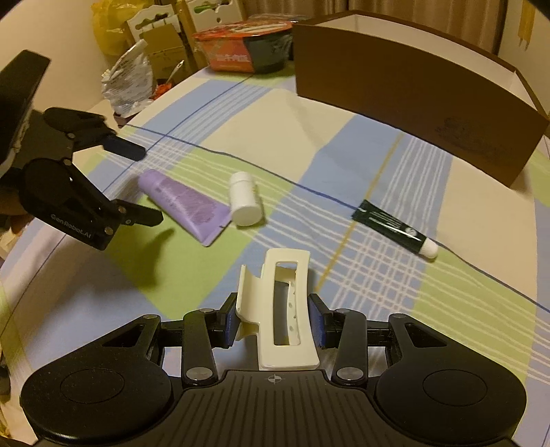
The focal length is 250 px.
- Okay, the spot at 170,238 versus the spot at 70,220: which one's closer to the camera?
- The spot at 70,220.
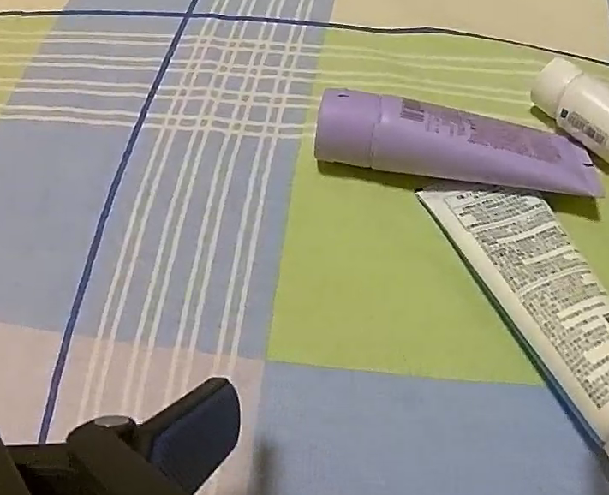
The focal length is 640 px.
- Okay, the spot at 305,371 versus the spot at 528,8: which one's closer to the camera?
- The spot at 305,371.
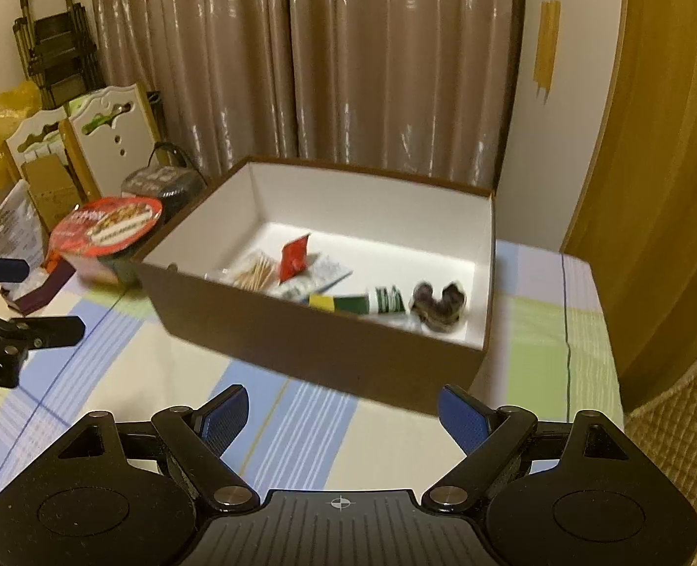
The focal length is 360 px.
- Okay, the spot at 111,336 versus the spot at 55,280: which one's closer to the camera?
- The spot at 111,336.
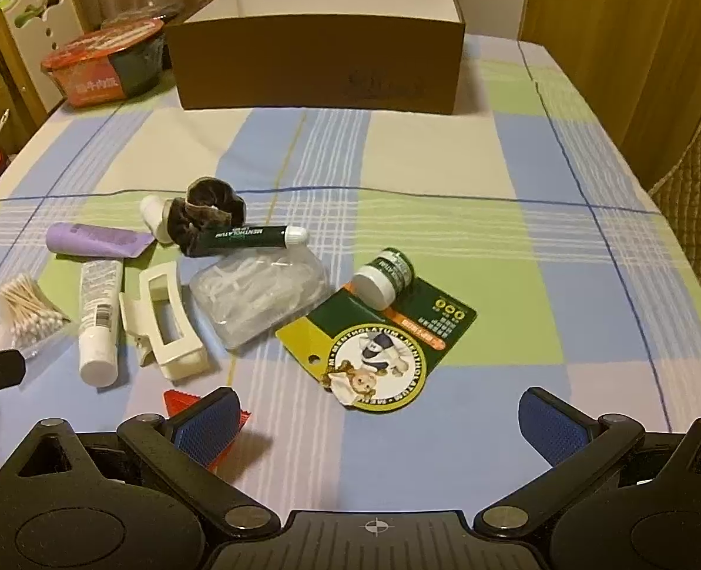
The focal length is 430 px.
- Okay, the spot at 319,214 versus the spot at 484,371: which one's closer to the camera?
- The spot at 484,371.
